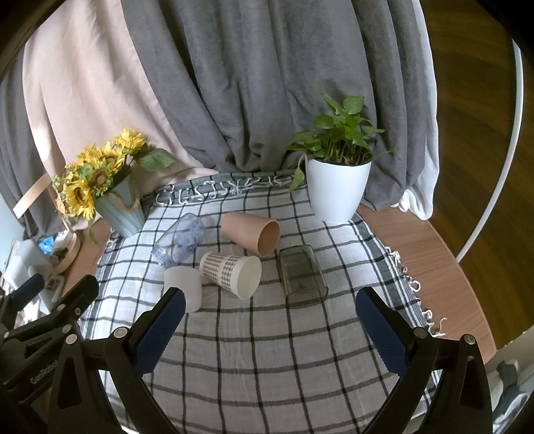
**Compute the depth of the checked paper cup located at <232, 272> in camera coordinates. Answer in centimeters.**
About 30.2 cm

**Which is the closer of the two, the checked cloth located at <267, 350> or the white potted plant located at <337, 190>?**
The checked cloth

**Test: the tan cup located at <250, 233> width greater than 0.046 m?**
Yes

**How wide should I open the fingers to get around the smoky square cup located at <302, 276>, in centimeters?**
About 7.6 cm

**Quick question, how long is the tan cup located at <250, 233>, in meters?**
About 0.119 m

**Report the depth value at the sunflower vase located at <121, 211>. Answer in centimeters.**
About 42.0 cm

